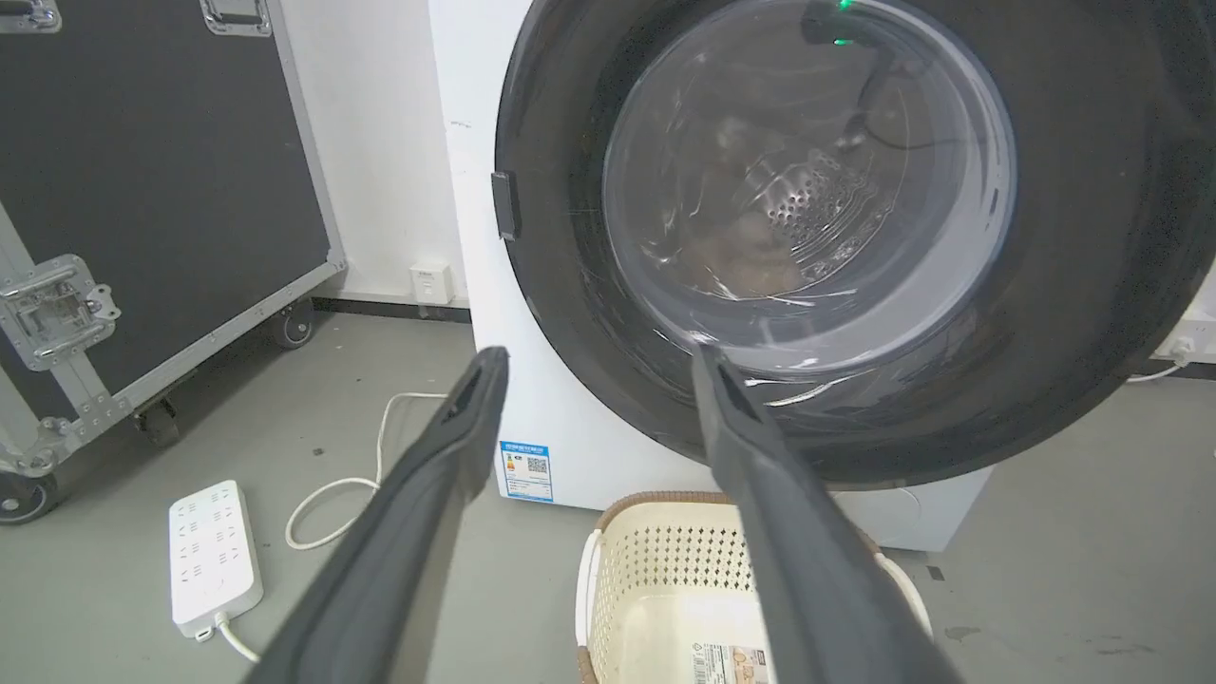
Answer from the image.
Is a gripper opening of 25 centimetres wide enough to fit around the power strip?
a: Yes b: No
a

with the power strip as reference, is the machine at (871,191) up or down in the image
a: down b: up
b

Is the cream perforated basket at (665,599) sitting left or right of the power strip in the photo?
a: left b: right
b

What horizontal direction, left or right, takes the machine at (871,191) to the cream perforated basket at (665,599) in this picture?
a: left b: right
a

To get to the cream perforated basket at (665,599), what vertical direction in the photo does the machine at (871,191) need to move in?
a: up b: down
b

